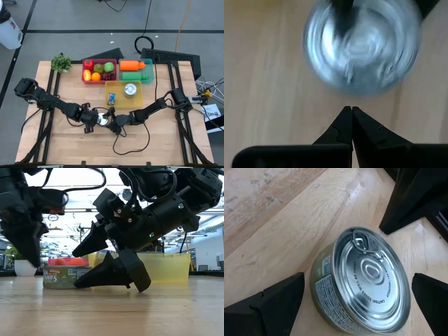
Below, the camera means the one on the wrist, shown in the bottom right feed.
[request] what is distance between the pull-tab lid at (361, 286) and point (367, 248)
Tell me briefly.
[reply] The distance from the pull-tab lid at (361, 286) to point (367, 248) is 3.2 cm.
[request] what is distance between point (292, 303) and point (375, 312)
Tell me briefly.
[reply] The distance from point (292, 303) to point (375, 312) is 5.1 cm.
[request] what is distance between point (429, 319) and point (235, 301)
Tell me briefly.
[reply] The distance from point (429, 319) to point (235, 301) is 11.5 cm.
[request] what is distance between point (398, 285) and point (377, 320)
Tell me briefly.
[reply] The distance from point (398, 285) to point (377, 320) is 4.0 cm.
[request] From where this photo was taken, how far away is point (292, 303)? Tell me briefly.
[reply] Point (292, 303) appears at a camera distance of 8.7 cm.
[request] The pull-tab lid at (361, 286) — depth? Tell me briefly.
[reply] Measured from the camera, the pull-tab lid at (361, 286) is 9.9 cm away.
